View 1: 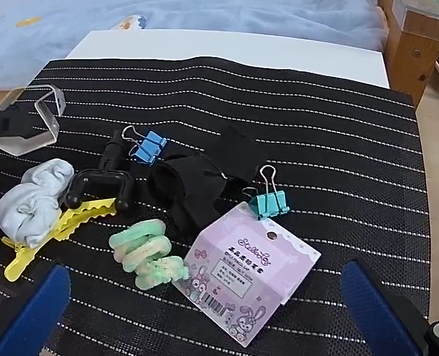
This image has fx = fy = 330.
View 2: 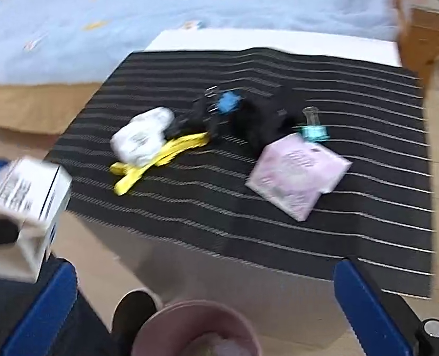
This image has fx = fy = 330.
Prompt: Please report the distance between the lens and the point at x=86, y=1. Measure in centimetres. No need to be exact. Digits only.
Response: 100

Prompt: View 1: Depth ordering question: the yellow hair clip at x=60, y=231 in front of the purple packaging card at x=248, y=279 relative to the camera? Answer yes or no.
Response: No.

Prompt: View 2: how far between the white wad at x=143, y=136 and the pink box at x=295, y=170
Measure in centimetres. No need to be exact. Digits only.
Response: 15

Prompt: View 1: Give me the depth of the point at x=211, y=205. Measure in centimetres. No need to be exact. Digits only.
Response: 20

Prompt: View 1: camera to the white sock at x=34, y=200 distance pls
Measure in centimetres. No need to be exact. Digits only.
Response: 20

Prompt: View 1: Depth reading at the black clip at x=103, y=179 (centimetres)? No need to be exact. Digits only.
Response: 23

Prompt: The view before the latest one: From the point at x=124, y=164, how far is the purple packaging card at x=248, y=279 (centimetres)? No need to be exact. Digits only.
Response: 13

